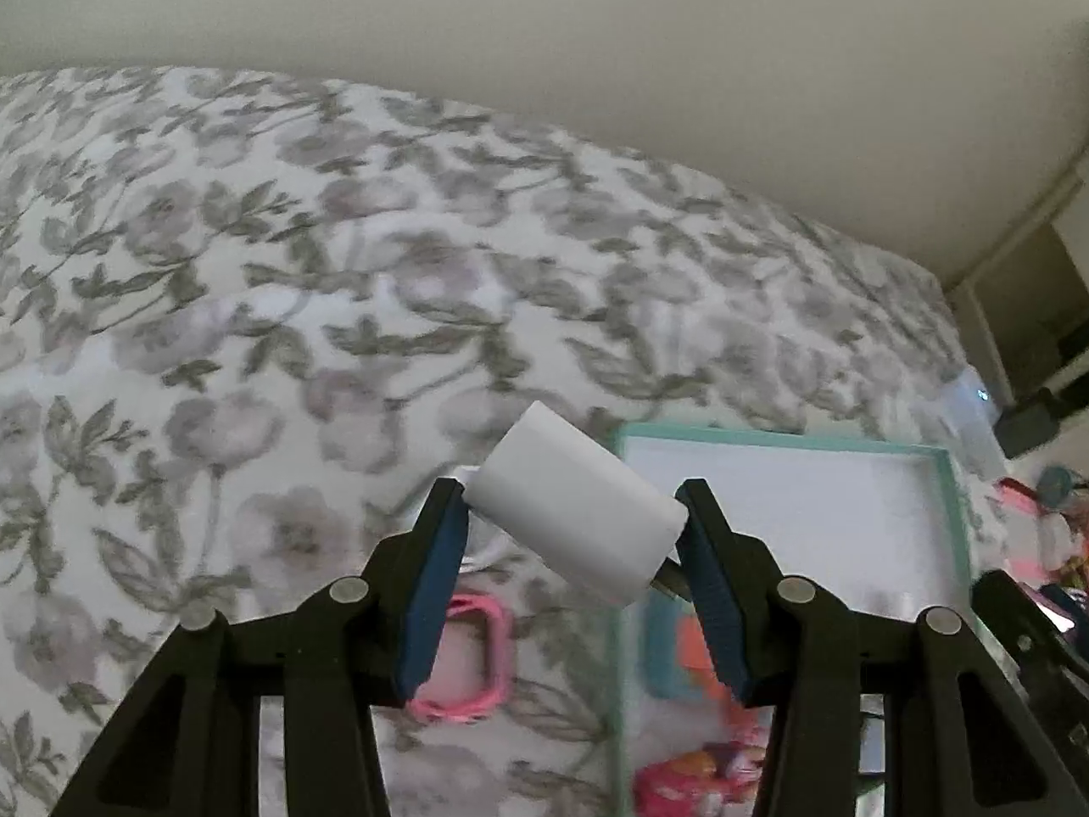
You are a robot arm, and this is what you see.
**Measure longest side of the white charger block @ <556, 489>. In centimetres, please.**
4.1 centimetres

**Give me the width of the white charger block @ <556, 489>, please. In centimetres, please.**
2.6 centimetres

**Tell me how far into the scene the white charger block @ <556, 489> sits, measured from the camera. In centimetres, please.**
10.1 centimetres

